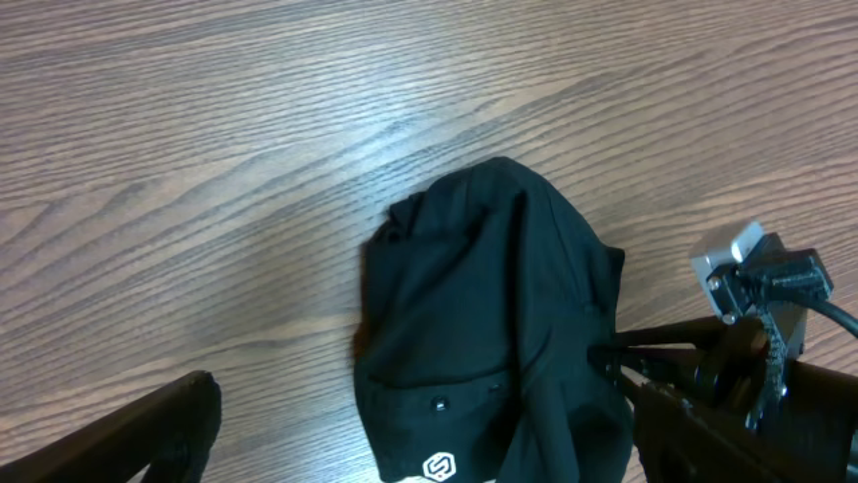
Operator: hand lined up w/ the fabric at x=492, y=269 to within 3.8 cm? Answer yes or no.
Robot: No.
Operator: find the forward offset of the fabric from the fingertips along the gripper's pointing direction
Tell me briefly.
Robot: Around 17 cm forward.
